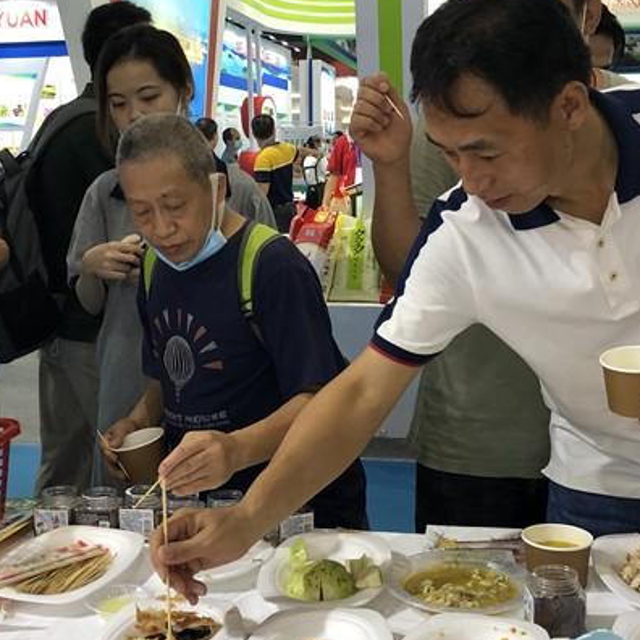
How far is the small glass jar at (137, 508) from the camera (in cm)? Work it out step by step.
Edges: (145, 486), (145, 538)
Actual size: about 9.5 cm
Size in the image = 538 - 486 = 52 px
Focal length: about 970 px
Depth = focal length * actual size / size in the image = 970 * 9.5 / 52 = 177.2 cm
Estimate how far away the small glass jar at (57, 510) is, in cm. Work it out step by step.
Edges: (54, 486), (54, 529)
Actual size: about 8.2 cm
Size in the image = 529 - 486 = 43 px
Depth = focal length * actual size / size in the image = 970 * 8.2 / 43 = 185.0 cm
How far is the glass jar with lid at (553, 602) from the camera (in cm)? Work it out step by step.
Edges: (556, 565), (556, 638)
Actual size: about 10.5 cm
Size in the image = 638 - 565 = 73 px
Depth = focal length * actual size / size in the image = 970 * 10.5 / 73 = 139.5 cm
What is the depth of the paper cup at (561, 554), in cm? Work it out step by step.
Edges: (521, 553), (591, 553)
Actual size: about 11.1 cm
Size in the image = 591 - 521 = 70 px
Depth = focal length * actual size / size in the image = 970 * 11.1 / 70 = 153.8 cm
